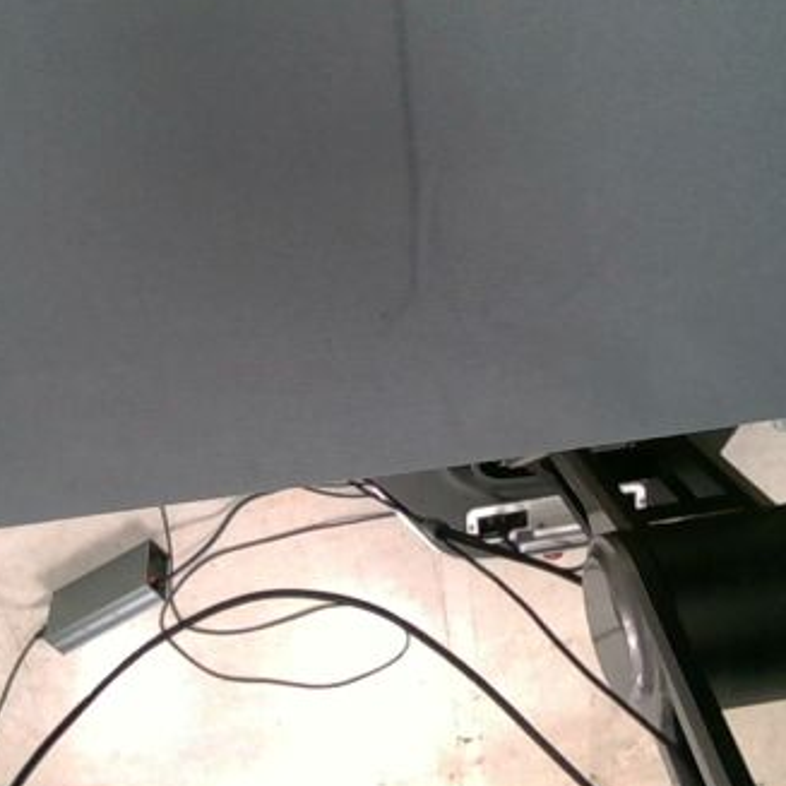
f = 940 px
The photo places the small grey box at a depth of 152 cm.
The longest measurement of the small grey box is around 22 cm.
